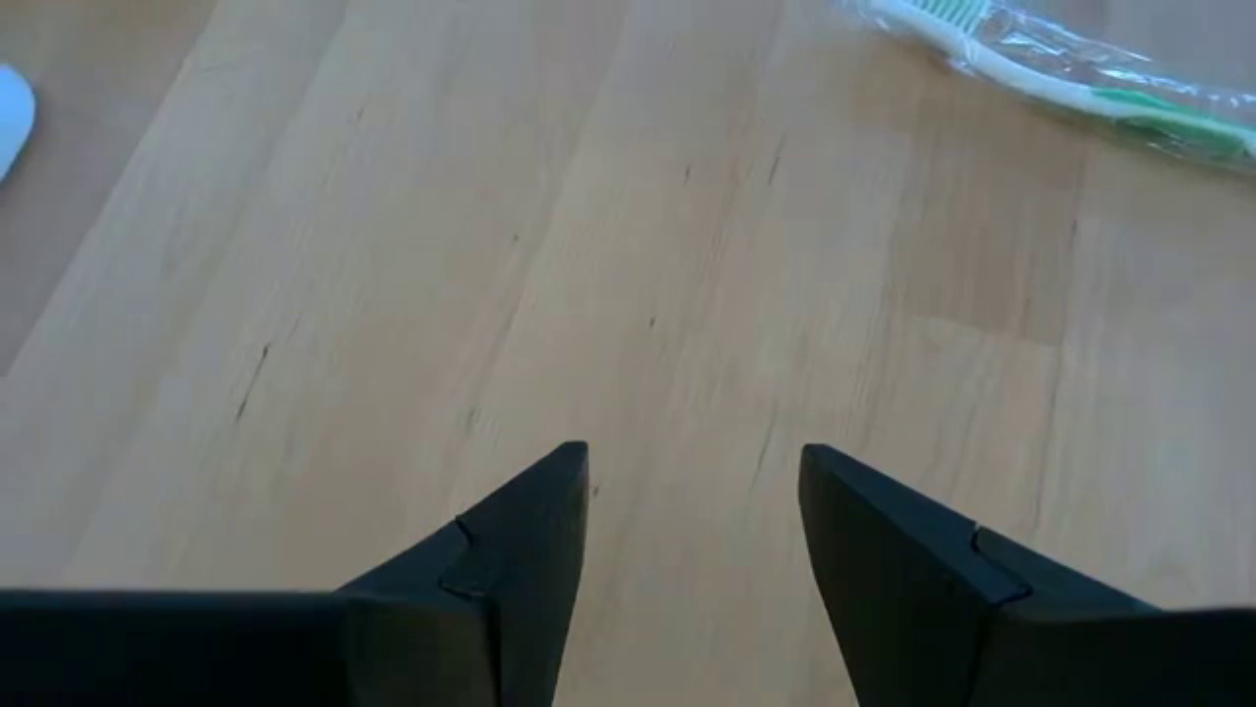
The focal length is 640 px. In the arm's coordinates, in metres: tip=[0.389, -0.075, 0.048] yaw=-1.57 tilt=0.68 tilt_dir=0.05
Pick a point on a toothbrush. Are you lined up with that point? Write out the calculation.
Toothbrush: at (1062, 91)
Going straight down, the gripper lands at: (684, 504)
Offset right in the image ≈ 0.110 m
Offset up in the image ≈ 0.113 m
Image right, in the arm's axes = (cos(yaw), sin(yaw)) = (cos(-1.57), sin(-1.57)) = (0.001, -1.000)
Image up, in the arm's axes = (-sin(yaw), cos(yaw)) = (1.000, 0.001)
Move = offset right × image right + offset up × image up = 0.110 × (0.001, -1.000) + 0.113 × (1.000, 0.001) = (0.113, -0.110) m
Target = tip + move = (0.389, -0.075) + (0.113, -0.110) = (0.502, -0.185) m
Length of the move = √(0.113² + (-0.110)²) = 0.158 m
Lined up (within 0.02 m)? 0.158 ≥ 0.02, so no
